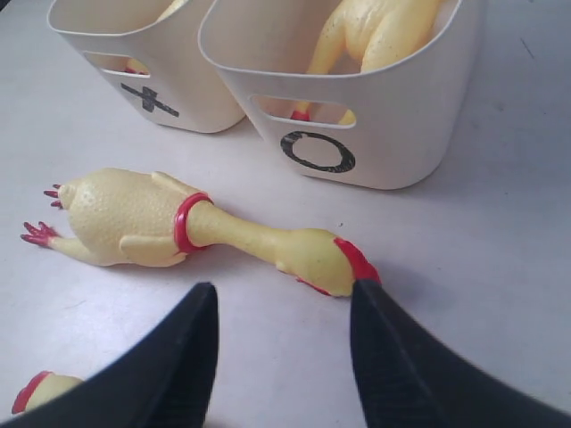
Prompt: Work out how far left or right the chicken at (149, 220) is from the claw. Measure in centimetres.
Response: 10.7 cm to the left

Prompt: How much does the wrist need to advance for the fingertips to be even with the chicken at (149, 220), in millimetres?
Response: 230 mm

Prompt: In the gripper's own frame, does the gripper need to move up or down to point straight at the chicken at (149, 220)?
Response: down

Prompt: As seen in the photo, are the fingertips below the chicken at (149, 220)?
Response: yes

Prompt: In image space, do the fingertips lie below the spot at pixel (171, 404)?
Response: no

